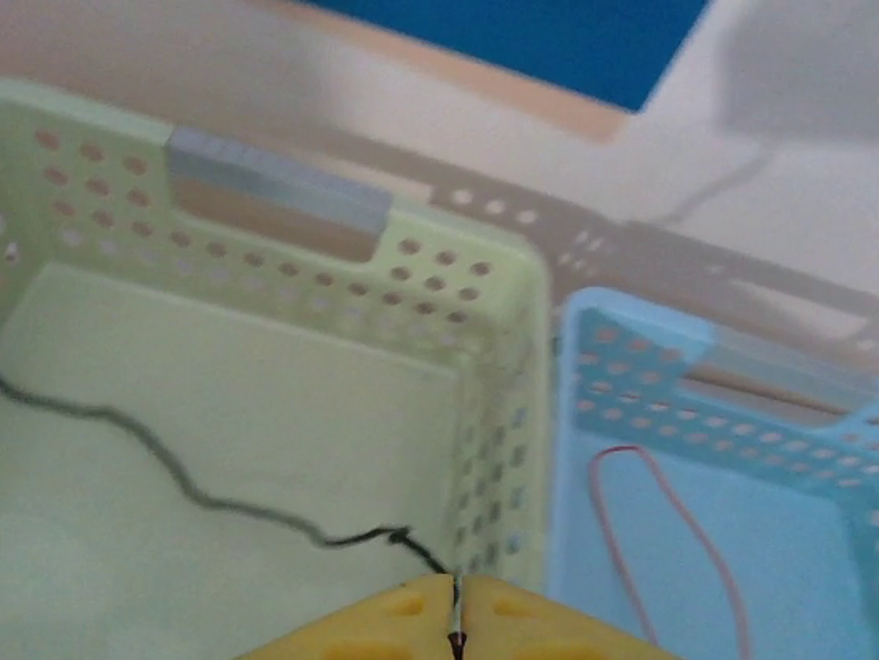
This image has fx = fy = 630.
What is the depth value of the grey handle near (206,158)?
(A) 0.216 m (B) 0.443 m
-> (A)
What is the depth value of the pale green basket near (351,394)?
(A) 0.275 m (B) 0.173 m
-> (A)
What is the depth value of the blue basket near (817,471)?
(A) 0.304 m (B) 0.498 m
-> (A)
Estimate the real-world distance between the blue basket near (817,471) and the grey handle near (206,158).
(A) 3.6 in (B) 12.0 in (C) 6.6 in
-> (B)
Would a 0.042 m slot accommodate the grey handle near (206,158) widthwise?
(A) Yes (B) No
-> (A)
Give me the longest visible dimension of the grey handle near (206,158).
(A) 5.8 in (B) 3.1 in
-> (B)
